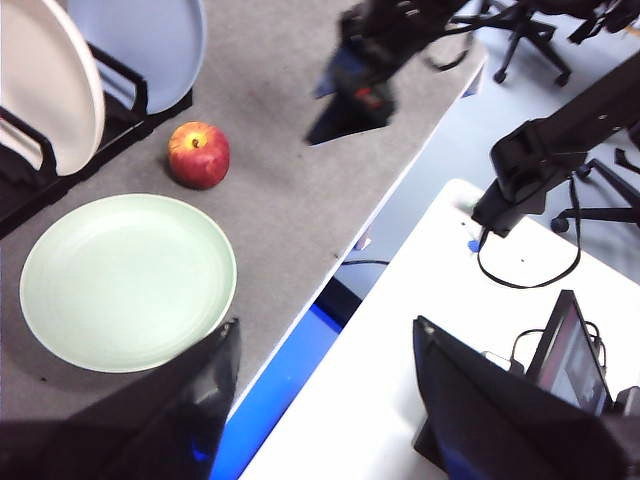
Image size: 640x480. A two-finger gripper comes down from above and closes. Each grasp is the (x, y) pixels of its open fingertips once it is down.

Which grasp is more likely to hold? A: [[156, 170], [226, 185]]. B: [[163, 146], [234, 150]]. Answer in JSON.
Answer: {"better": "B", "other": "slips"}

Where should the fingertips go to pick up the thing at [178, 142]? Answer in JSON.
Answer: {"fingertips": [[159, 155], [237, 157]]}

